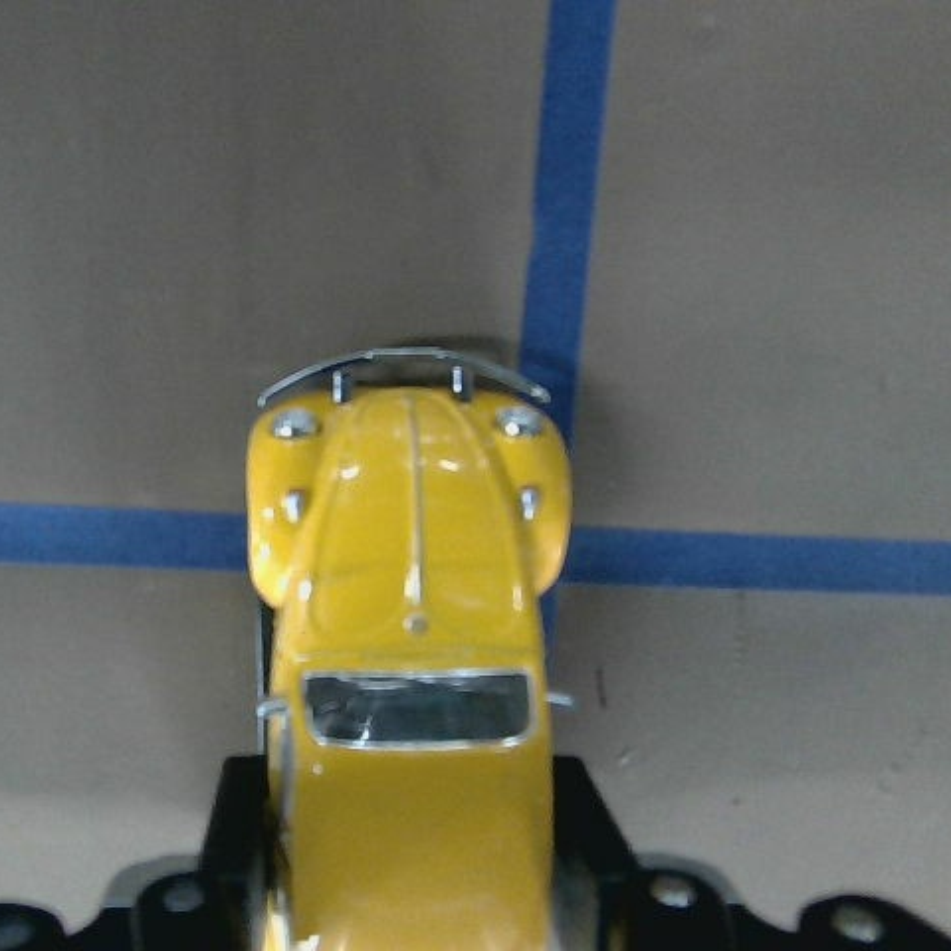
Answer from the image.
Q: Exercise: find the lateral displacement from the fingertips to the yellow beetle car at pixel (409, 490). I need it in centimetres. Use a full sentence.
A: The left/right gap between the gripper fingers and the yellow beetle car measures 0.3 cm left.
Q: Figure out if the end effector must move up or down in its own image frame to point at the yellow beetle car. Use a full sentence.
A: To point straight at the yellow beetle car, the robot's hand shifts in its camera picture up.
